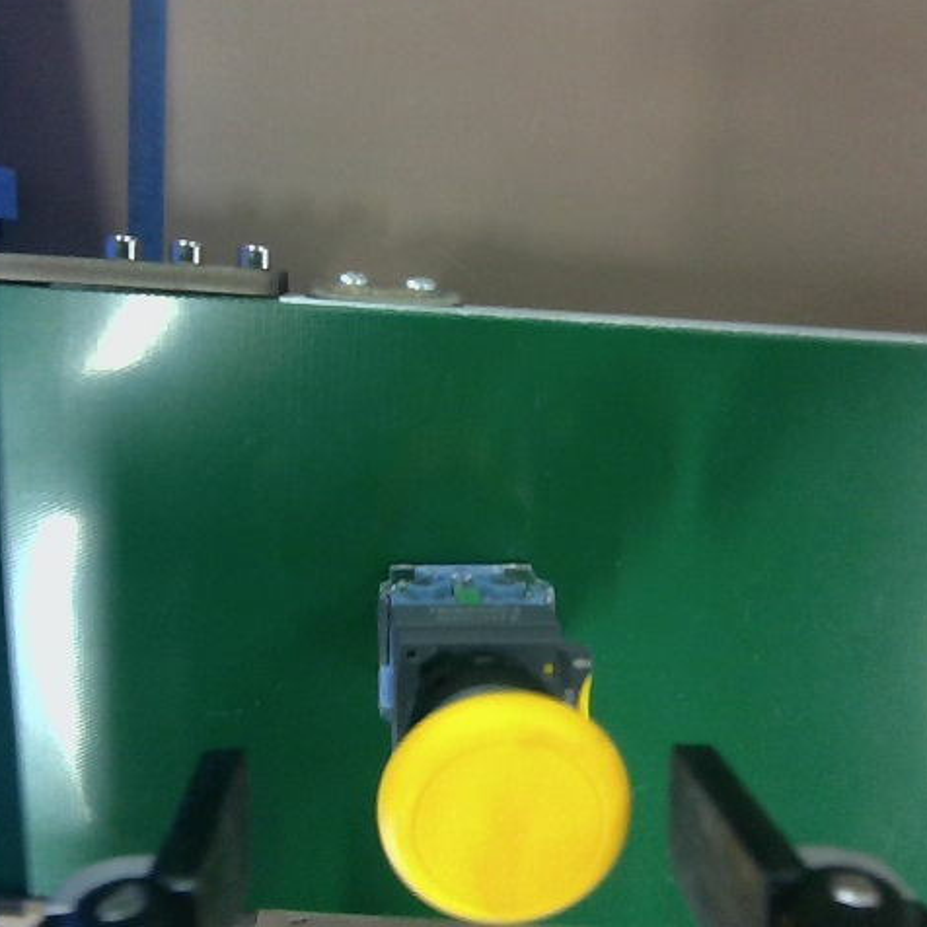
### What's the left-right separation from the fingertips to the yellow cap? [centimetres] Digits only. Use signs: + is right.
0.7

